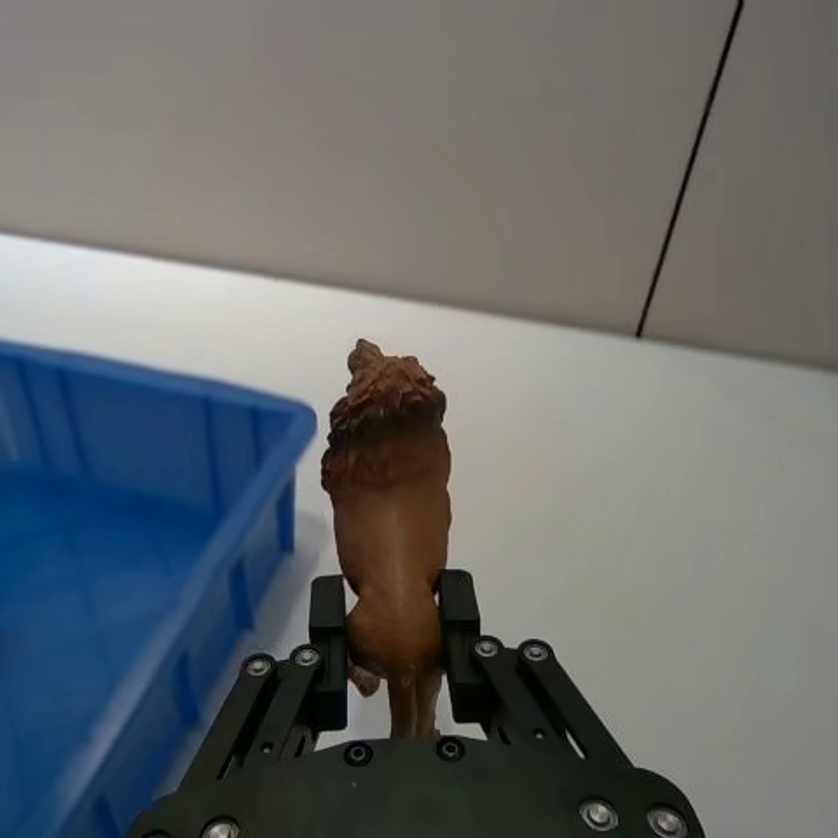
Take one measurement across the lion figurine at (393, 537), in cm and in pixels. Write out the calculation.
Actual span ≈ 2.7 cm
Endpoints: (336, 537), (447, 537)
Span in the image = 447 − 336 = 111 px
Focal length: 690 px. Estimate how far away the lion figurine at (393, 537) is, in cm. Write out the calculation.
Depth = focal length × actual span / span in the image = 690 × 2.7 / 111 = 16.8 cm
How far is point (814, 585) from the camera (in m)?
0.335
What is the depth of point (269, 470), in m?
0.268
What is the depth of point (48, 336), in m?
0.479
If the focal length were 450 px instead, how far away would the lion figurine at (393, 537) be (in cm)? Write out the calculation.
Depth = focal length × actual span / span in the image = 450 × 2.7 / 111 = 10.9 cm
